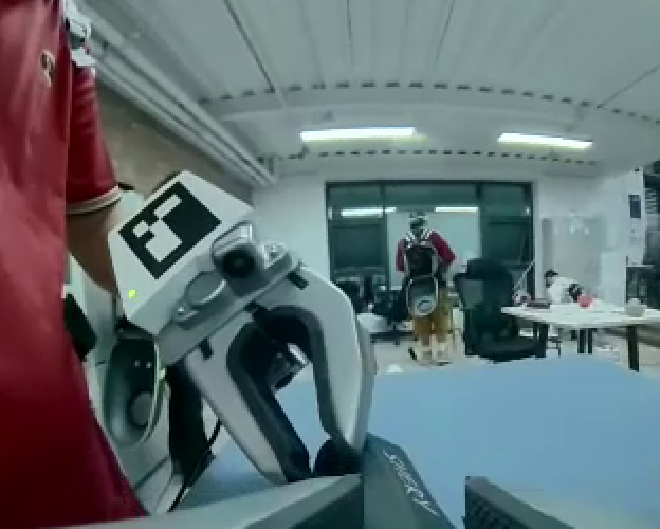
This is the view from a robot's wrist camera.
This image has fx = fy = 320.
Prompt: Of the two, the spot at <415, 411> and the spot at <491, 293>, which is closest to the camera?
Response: The spot at <415, 411>

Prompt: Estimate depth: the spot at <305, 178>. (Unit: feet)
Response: 16.5 ft

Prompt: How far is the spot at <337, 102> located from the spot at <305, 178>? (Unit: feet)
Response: 6.3 ft

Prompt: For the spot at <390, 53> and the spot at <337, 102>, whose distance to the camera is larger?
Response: The spot at <337, 102>

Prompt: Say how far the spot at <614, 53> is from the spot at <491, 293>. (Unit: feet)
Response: 8.0 ft

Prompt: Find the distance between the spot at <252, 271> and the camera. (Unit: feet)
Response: 0.6 ft

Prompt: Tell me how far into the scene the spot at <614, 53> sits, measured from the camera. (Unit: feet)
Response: 6.1 ft

